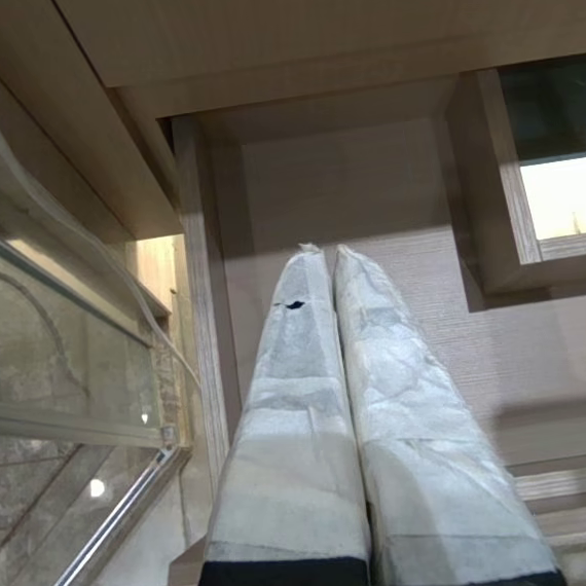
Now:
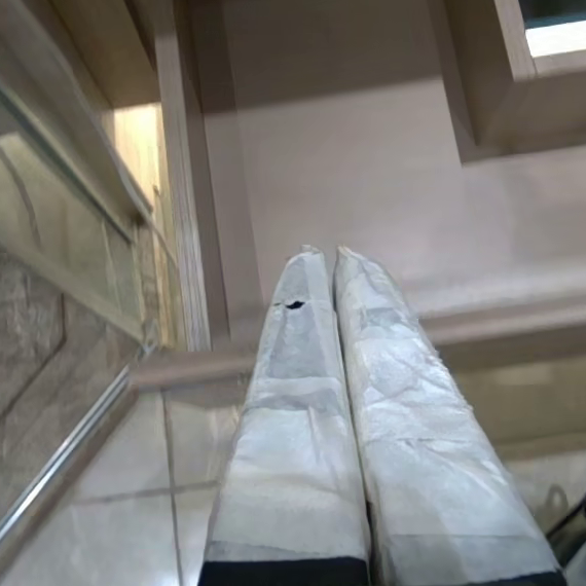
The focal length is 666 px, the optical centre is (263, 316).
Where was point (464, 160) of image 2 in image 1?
[471, 309]
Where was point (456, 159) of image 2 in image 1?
[465, 308]
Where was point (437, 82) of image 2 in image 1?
[446, 231]
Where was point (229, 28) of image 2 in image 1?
[251, 169]
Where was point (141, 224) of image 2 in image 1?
[159, 325]
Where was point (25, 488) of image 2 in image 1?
out of view
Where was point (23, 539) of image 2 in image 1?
out of view
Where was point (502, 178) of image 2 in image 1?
[508, 326]
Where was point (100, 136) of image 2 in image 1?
[127, 274]
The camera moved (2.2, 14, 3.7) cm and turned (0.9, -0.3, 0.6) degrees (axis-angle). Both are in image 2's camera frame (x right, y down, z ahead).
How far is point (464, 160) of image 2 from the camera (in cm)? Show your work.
In image 1: (471, 309)
Lens distortion: small
Corrected for the turn = (471, 309) rotated by (-0.9, 0.3, -0.6) degrees = (475, 317)
Shift in y = 317 - 160 = 157 px
Pixels from centre = 317 - 316 = 1 px
Depth = (focal length × move down - pixels from centre × move ahead) / shift = (666 × 14 - 1 × 3.7) / 157 = (9324 - 3.7) / 157 = 9320.3 / 157 = 59.4 cm
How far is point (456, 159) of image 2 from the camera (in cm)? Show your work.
In image 1: (465, 308)
Lens distortion: small
Corrected for the turn = (465, 308) rotated by (-0.9, 0.3, -0.6) degrees = (469, 316)
Shift in y = 316 - 159 = 157 px
Pixels from centre = 316 - 316 = 0 px
Depth = (focal length × move down - pixels from centre × move ahead) / shift = (666 × 14 - 0 × 3.7) / 157 = (9324 - 0) / 157 = 9324 / 157 = 59.4 cm
